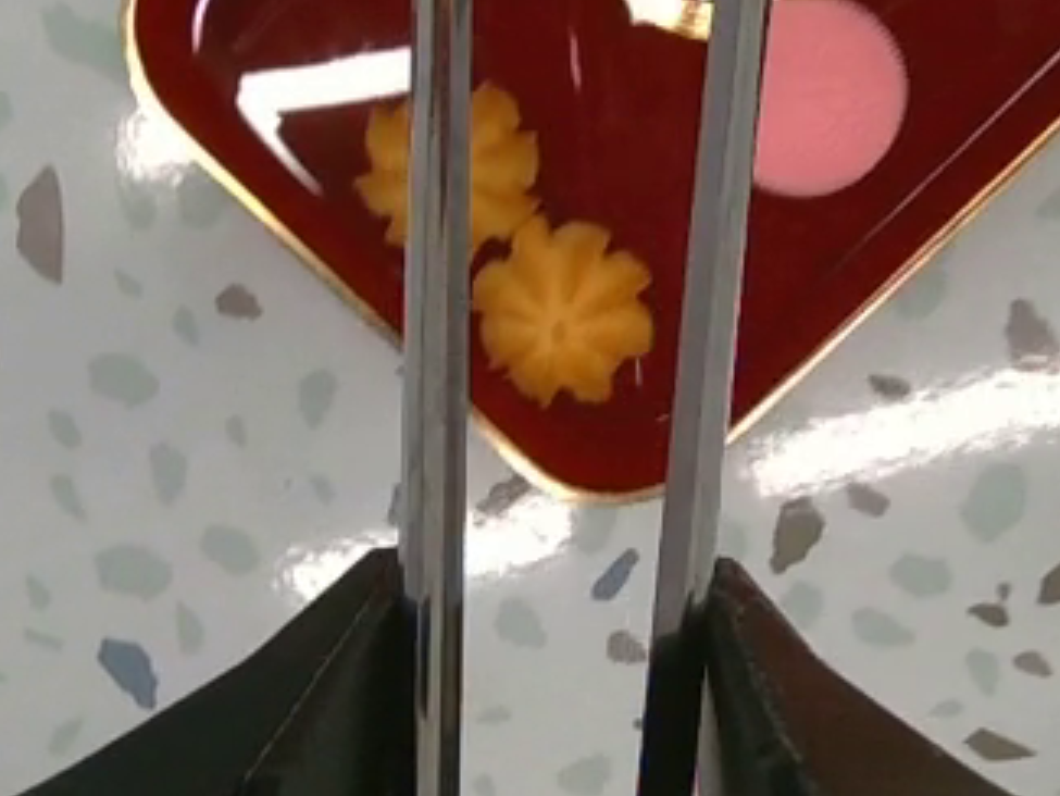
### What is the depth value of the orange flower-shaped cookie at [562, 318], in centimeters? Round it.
29

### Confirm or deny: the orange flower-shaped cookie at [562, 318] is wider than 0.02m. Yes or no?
yes

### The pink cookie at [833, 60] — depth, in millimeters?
282

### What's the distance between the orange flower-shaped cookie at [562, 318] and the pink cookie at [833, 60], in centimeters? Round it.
8

